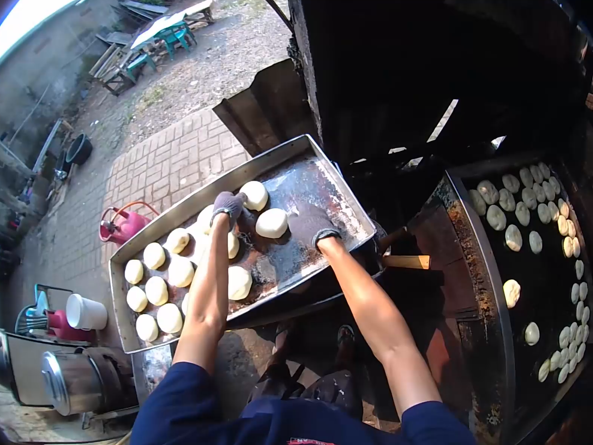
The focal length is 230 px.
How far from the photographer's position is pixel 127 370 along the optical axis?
43.57 inches

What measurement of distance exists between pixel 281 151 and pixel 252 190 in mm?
141

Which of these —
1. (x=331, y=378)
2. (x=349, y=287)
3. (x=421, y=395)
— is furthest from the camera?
(x=331, y=378)

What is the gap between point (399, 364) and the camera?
10.76 inches

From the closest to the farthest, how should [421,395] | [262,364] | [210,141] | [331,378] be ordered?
[421,395] → [331,378] → [262,364] → [210,141]

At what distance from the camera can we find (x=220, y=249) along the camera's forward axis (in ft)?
1.48

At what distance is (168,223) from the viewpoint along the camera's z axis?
0.67 metres

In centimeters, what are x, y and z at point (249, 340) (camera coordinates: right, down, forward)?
(-29.5, 73.5, 128.8)

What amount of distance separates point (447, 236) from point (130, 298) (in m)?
1.04

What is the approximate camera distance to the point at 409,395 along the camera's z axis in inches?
8.62

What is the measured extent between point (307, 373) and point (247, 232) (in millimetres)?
1088

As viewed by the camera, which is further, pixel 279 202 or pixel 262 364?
pixel 262 364

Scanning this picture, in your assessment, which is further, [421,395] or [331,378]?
[331,378]

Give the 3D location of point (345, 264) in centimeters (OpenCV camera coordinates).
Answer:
(8.3, 7.1, 38.3)

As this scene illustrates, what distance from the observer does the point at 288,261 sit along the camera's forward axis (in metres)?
0.57

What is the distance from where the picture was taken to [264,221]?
1.937 feet

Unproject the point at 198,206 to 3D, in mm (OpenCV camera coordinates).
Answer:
(-303, -51, 669)

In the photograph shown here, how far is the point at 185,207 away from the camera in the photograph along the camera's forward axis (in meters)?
0.66

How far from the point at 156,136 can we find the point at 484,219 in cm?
298.1

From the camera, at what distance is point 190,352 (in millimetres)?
268

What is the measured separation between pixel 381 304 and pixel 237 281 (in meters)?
0.34

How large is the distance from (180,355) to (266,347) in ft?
3.75

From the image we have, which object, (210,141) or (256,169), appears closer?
(256,169)
